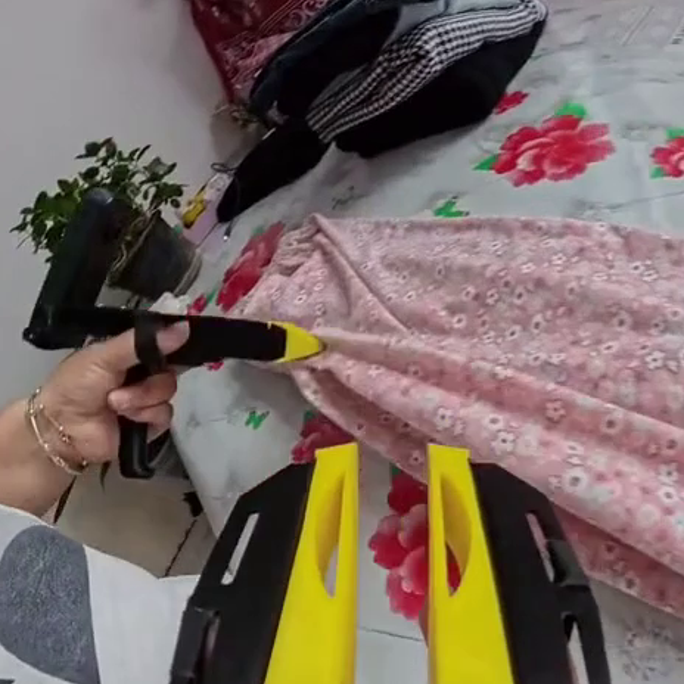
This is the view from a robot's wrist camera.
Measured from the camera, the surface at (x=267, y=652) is 0.056 m away.
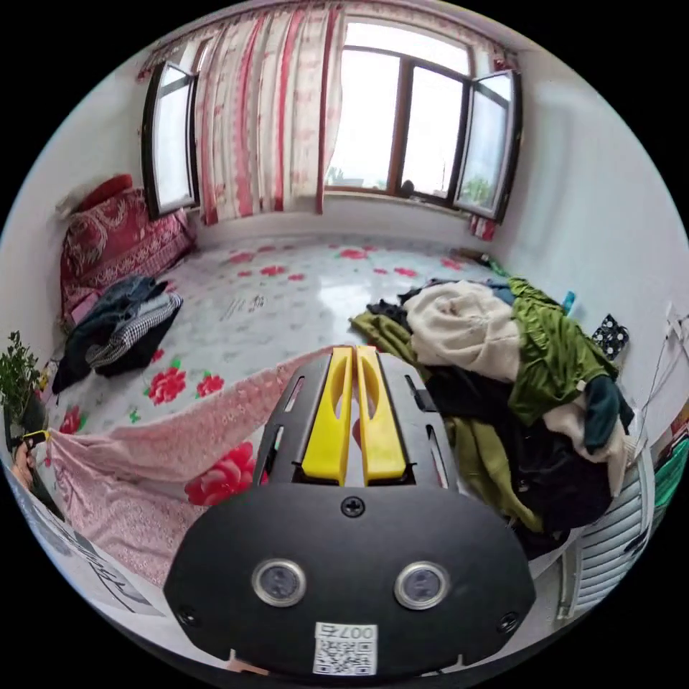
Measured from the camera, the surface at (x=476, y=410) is 0.348 m away.
